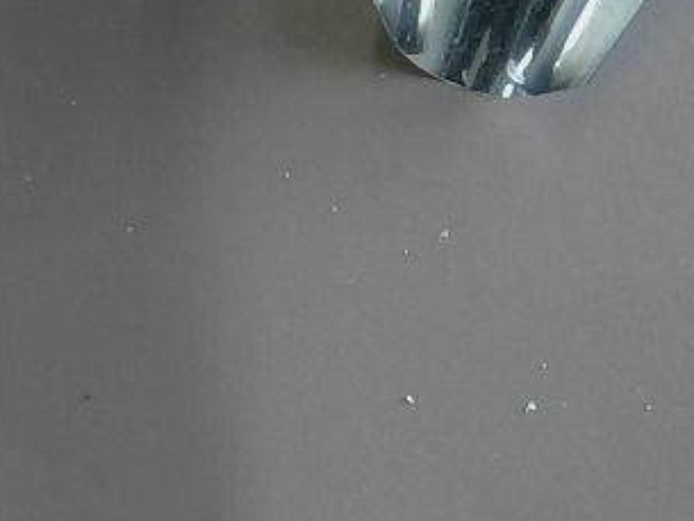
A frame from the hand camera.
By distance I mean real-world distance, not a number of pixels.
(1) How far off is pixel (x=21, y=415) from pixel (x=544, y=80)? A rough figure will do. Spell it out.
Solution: twenty centimetres
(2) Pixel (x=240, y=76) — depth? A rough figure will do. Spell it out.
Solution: thirty-three centimetres
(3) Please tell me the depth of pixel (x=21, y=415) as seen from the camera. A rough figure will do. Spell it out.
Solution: thirty-five centimetres
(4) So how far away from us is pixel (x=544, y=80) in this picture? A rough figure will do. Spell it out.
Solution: thirty-two centimetres
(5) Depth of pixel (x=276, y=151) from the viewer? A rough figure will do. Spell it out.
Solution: thirty-four centimetres
